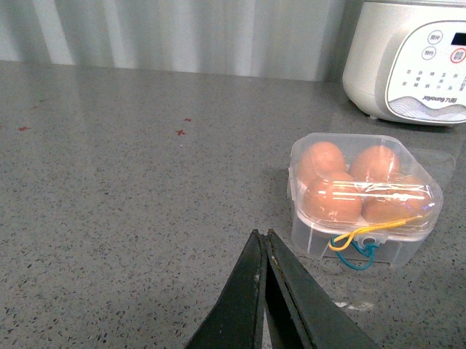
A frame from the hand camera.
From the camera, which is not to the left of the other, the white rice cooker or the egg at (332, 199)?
The white rice cooker
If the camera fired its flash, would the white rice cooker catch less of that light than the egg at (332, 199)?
Yes
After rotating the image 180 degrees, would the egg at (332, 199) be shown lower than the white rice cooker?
No
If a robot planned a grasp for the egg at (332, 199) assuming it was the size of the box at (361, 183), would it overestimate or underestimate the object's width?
Overestimate
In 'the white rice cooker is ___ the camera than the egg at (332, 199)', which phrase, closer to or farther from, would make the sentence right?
Farther from
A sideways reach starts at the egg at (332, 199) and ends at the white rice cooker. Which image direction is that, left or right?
Right
